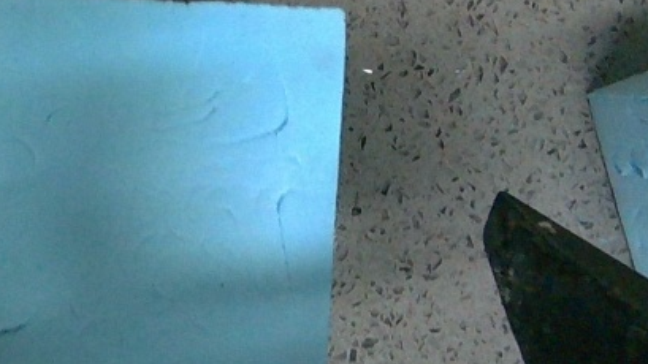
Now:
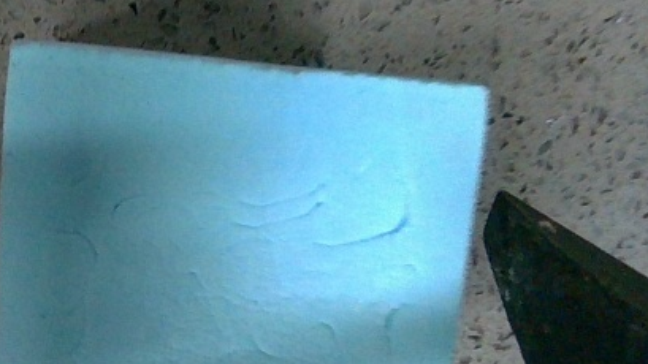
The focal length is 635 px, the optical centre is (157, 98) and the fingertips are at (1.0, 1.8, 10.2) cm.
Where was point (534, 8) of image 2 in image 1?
out of view
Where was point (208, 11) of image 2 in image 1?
out of view
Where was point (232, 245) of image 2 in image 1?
[145, 146]
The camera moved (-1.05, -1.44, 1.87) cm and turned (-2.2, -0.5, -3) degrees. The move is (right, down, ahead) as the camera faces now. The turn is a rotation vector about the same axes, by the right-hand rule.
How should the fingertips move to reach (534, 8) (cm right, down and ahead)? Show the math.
Same point in image 1: out of view, so can't triangulate
Depth ≈ 14.3 cm
Right of the camera = (x − centre x) × depth / focal length = (534 − 157) × 14.3 / 635 = 8.5 cm
Down from the camera = (y − centre y) × depth / focal length = (8 − 98) × 14.3 / 635 = -2.0 cm
From the fingertips = (right, down, depth) − fingertips = (8.5, -2.0, 14.3) − (1.0, 1.8, 10.2) = (7.5, -3.8, 4.1) cm
Between the fingers? no
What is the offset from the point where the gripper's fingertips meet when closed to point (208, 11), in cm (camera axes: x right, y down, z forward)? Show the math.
Same point in image 1: out of view, so can't triangulate
Depth ≈ 13.5 cm
Right of the camera = (x − centre x) × depth / focal length = (208 − 157) × 13.5 / 635 = 1.1 cm
Down from the camera = (y − centre y) × depth / focal length = (11 − 98) × 13.5 / 635 = -1.8 cm
From the fingertips = (right, down, depth) − fingertips = (1.1, -1.8, 13.5) − (1.0, 1.8, 10.2) = (0.1, -3.6, 3.3) cm
Between the fingers? no
